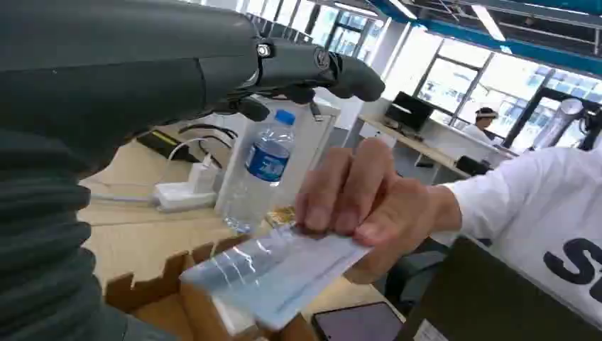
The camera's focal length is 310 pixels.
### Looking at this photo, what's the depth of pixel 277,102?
About 19.1 inches.

